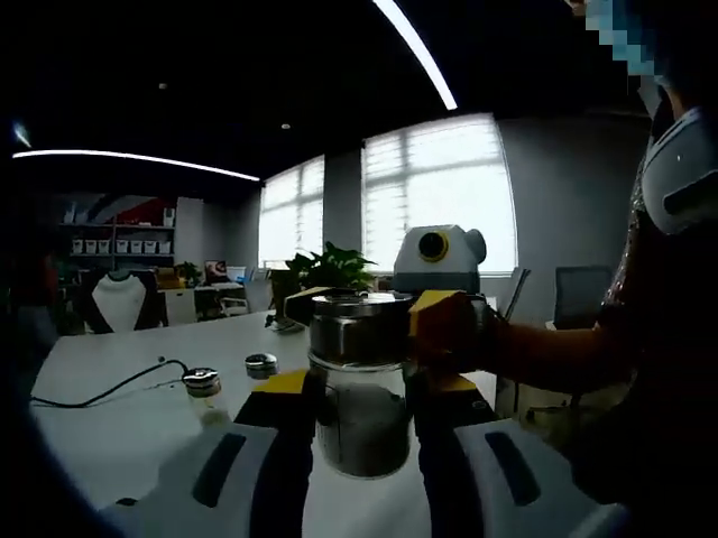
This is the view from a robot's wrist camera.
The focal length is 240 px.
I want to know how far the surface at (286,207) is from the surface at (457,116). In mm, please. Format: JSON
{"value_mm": 2937}

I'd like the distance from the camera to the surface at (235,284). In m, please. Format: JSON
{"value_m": 2.889}

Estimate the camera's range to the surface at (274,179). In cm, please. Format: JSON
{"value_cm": 393.8}

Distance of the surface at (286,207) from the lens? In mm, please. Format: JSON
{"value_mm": 3718}

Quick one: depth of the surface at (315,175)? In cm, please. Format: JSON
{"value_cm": 334.2}

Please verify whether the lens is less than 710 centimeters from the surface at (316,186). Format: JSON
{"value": true}

